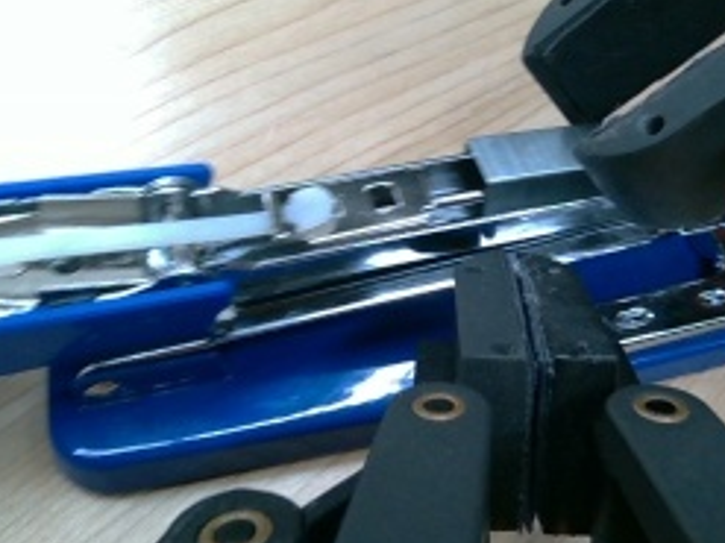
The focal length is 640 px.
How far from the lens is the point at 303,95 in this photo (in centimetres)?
16.5

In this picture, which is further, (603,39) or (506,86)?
(506,86)

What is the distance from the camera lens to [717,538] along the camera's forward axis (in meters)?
0.037

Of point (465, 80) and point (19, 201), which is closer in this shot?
point (19, 201)

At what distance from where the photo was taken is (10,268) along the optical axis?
93mm

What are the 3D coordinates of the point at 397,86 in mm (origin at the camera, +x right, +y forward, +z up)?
(10, 169, 48)

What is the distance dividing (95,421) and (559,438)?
73mm

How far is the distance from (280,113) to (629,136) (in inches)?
3.78

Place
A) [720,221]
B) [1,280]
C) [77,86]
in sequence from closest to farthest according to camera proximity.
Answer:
[1,280] < [720,221] < [77,86]

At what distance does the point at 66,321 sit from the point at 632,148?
0.261ft

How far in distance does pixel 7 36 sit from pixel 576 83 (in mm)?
144

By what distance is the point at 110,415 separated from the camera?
103 millimetres

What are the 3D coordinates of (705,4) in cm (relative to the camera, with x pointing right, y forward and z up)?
(5.7, 10.0, 4.4)

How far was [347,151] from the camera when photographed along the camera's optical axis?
0.154 metres

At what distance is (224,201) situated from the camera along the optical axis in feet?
0.335

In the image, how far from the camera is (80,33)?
176mm

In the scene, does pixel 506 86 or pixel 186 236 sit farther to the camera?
pixel 506 86

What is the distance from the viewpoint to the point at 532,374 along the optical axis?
6.1cm

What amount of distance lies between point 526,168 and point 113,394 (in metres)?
0.074

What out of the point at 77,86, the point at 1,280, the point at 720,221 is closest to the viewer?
the point at 1,280

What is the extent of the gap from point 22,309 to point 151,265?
1.7 cm

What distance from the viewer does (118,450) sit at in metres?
0.101

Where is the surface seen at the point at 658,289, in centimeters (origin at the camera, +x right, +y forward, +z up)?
(5.6, 11.5, -0.3)
